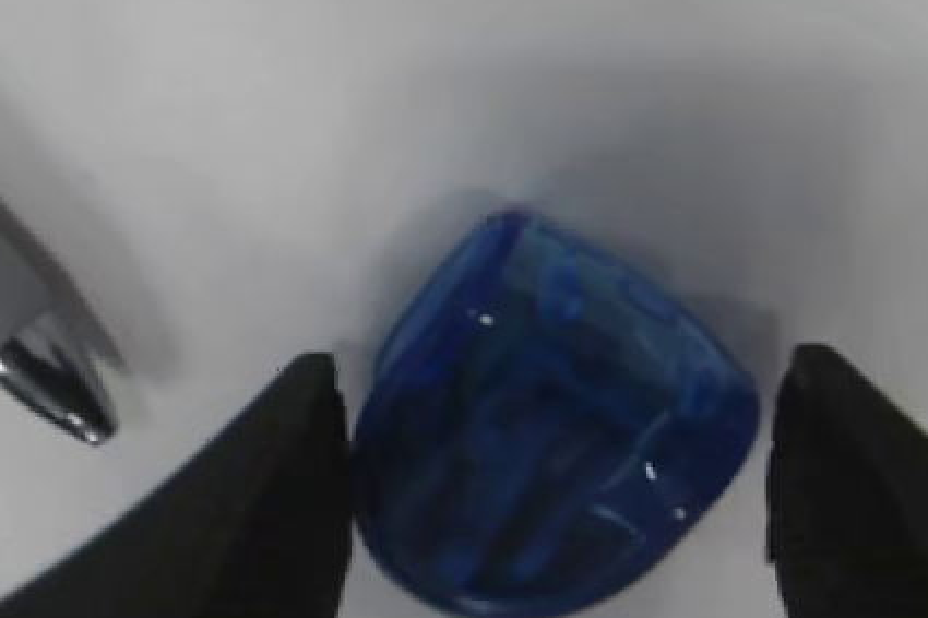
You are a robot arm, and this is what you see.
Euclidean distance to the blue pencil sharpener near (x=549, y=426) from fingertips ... 1.1cm.
